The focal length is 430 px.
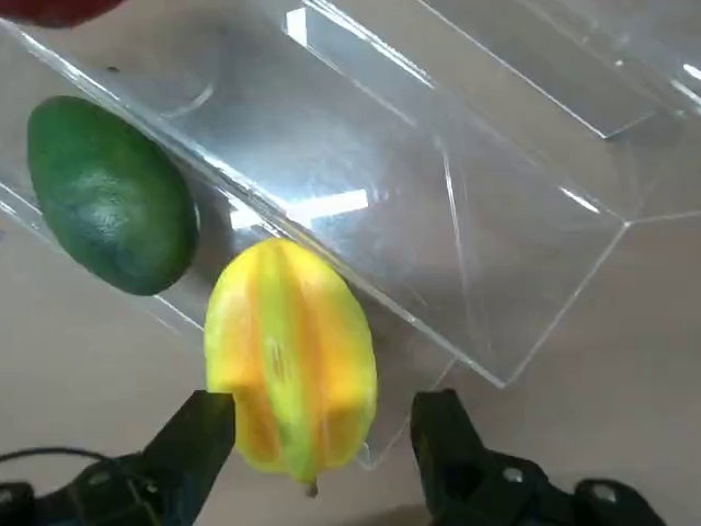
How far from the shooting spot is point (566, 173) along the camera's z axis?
24.6 cm

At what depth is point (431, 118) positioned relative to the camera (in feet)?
0.803

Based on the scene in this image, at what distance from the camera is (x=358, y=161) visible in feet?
0.806

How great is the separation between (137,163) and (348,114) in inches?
4.80

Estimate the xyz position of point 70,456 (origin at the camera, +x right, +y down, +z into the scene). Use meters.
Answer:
(-0.171, 0.114, 0.254)

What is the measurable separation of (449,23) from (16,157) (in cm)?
26.3

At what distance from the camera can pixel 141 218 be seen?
0.165 meters

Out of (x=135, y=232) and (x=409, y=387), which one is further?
(x=409, y=387)

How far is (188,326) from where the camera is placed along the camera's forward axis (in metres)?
0.250

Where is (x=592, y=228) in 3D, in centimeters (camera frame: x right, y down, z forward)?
(14.0, -2.3, 24.8)

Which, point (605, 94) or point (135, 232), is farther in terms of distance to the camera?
point (605, 94)

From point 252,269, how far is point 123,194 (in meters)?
0.057

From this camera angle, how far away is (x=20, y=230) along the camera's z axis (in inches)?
9.75

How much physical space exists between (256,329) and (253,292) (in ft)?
0.048

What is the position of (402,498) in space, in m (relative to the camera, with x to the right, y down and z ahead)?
(0.029, 0.140, 0.255)

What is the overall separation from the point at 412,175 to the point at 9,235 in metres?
0.240

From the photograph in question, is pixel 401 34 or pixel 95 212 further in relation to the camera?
pixel 401 34

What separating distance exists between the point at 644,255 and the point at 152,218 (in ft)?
0.870

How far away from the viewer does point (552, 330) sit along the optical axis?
251mm

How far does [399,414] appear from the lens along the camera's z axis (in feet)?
0.829

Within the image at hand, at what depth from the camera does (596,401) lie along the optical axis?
0.253 meters
